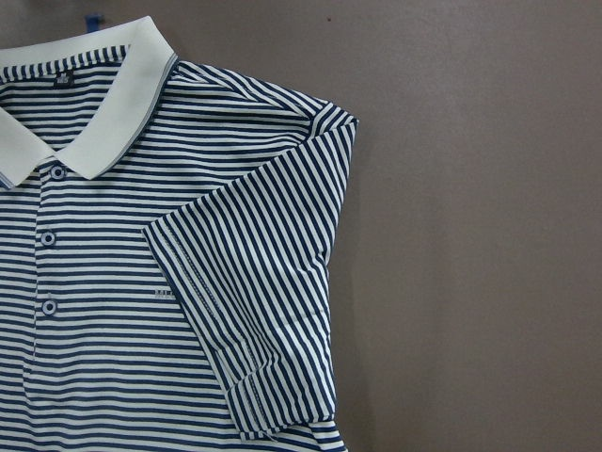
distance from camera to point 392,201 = 30.2 centimeters
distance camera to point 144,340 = 30.6 centimeters
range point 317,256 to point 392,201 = 6.6 centimeters
